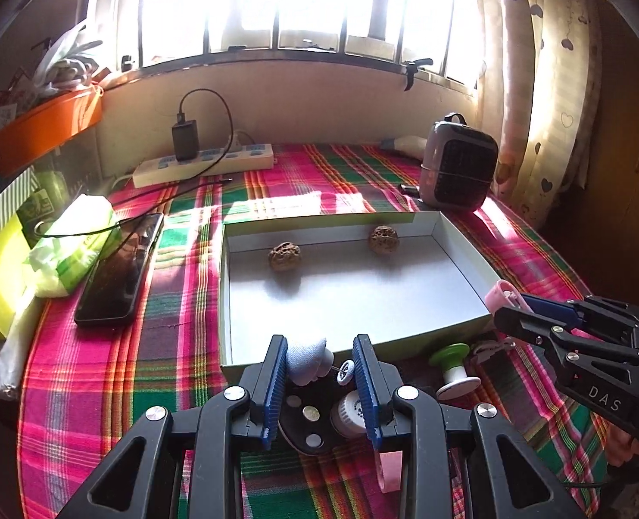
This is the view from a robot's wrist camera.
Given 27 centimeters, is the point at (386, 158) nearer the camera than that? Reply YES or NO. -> NO
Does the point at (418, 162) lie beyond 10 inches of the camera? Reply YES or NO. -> YES
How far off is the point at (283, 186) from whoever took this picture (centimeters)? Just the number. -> 36.8
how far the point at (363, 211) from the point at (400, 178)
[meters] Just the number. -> 0.163
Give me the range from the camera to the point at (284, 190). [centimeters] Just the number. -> 36.1
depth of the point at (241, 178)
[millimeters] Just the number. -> 392
